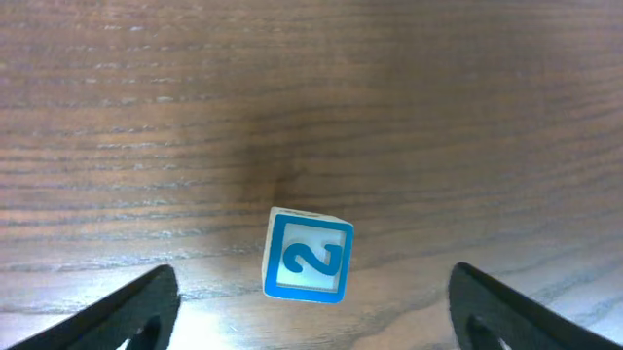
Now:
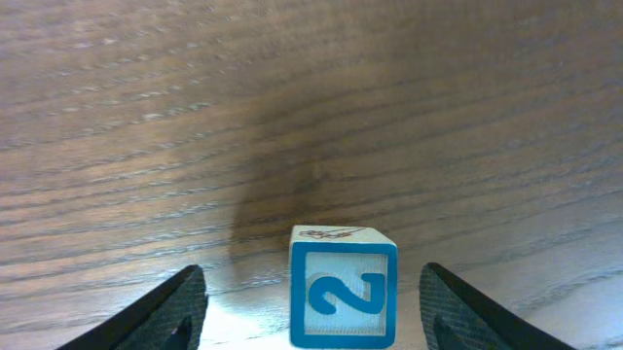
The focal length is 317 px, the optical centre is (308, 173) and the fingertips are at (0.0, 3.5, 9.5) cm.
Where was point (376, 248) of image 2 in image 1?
[337, 226]
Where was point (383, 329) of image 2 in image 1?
[336, 287]
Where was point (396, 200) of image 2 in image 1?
[356, 197]
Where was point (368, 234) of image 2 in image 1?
[331, 217]
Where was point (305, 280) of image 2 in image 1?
[282, 244]
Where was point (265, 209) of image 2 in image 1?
[250, 191]
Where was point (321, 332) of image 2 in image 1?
[289, 286]
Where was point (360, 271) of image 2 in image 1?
[324, 242]
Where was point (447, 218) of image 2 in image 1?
[393, 216]
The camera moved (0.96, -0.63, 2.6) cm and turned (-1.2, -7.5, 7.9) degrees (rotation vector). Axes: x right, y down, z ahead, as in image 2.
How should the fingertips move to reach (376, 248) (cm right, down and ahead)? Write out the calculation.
Same point in image 1: (337, 226)
Lens distortion: small
Without the rotation = (337, 226) rotated by (1.2, 7.5, -7.9) degrees = (386, 213)
Shift in y = 213 - 248 = -35 px
Pixels from centre = 213 - 173 = 40 px
Depth = (focal length * move down - pixels from centre * move ahead) / shift = (317 * (-0.63) - 40 * 2.6) / (-35) = (-199.71 - 104) / (-35) = -303.71 / (-35) = 8.7 cm
Right of the camera = (x - centre x) * depth / focal length = (376 - 308) * 8.7 / 317 = 1.9 cm
Down from the camera = (y - centre y) * depth / focal length = (248 - 173) * 8.7 / 317 = 2.1 cm
Offset = (right, down, depth) - fingertips = (1.9, 2.1, 8.7) - (0.0, 3.5, 9.5) = (1.9, -1.4, -0.8) cm
Between the fingers? maybe
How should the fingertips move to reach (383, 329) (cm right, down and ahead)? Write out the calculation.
Same point in image 1: (336, 287)
Lens distortion: small
Without the rotation = (336, 287) rotated by (1.2, 7.5, -7.9) degrees = (393, 274)
Shift in y = 274 - 329 = -55 px
Pixels from centre = 274 - 173 = 101 px
Depth = (focal length * move down - pixels from centre * move ahead) / shift = (317 * (-0.63) - 101 * 2.6) / (-55) = (-199.71 - 262.6) / (-55) = -462.31 / (-55) = 8.4 cm
Right of the camera = (x - centre x) * depth / focal length = (383 - 308) * 8.4 / 317 = 2.0 cm
Down from the camera = (y - centre y) * depth / focal length = (329 - 173) * 8.4 / 317 = 4.1 cm
Offset = (right, down, depth) - fingertips = (2.0, 4.1, 8.4) - (0.0, 3.5, 9.5) = (2.0, 0.6, -1.1) cm
Between the fingers? maybe
